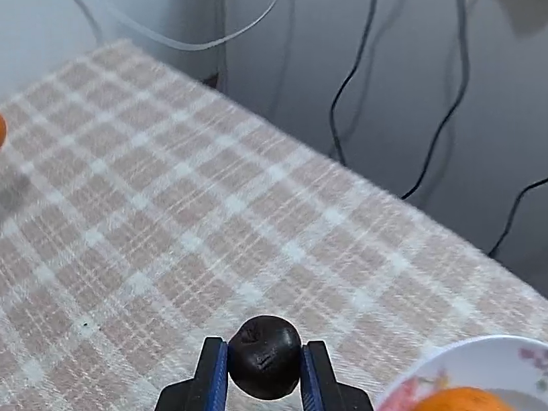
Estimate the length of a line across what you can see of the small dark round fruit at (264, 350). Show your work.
Physical size ~ 2.6 cm
Edge pixels: (264, 316), (264, 399)
Size in pixels = 399 - 316 = 83 px
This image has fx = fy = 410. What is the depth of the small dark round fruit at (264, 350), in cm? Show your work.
Distance from the camera = focal length * physical size / size in pixels = 410 * 2.6 / 83 = 12.8 cm
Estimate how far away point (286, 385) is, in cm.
12.0
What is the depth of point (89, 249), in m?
0.238
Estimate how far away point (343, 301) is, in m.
0.226
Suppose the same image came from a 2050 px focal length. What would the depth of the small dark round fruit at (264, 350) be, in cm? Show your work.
Distance from the camera = focal length * physical size / size in pixels = 2050 * 2.6 / 83 = 64.2 cm
